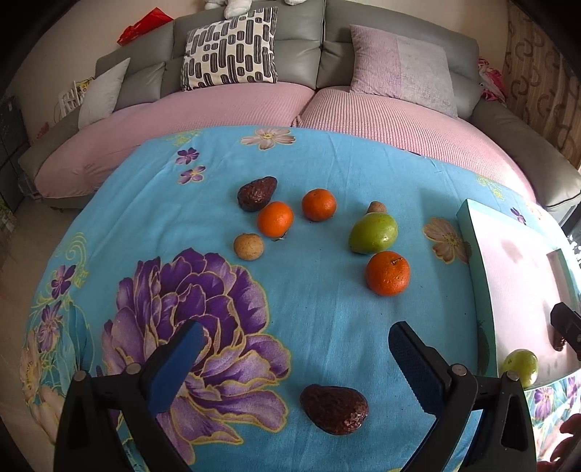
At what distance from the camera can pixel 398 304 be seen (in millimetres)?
177

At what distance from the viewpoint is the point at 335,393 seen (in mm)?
118

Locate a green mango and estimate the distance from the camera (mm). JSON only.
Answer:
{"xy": [373, 232], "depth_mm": 192}

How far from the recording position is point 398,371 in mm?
142

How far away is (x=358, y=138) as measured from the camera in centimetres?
34.2

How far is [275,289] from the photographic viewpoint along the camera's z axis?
0.602 ft

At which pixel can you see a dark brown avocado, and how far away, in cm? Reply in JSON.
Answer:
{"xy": [334, 409], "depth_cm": 11.1}

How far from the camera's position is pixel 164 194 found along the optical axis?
0.253 metres

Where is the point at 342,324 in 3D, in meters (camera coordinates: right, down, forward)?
(0.038, 0.054, 0.167)

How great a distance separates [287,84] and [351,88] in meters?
0.247

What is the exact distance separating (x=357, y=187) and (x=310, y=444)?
27.5 centimetres

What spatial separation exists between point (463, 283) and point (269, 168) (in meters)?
0.277

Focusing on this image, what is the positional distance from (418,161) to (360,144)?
0.105m

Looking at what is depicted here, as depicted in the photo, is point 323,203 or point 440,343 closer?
point 440,343

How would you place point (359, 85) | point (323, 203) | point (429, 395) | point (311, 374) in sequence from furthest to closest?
point (359, 85) > point (323, 203) > point (311, 374) > point (429, 395)

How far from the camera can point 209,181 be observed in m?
0.268

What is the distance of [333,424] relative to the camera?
10.6cm

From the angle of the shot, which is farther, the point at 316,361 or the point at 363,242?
the point at 363,242

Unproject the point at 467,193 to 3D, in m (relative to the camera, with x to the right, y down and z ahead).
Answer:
(0.286, -0.103, 0.276)
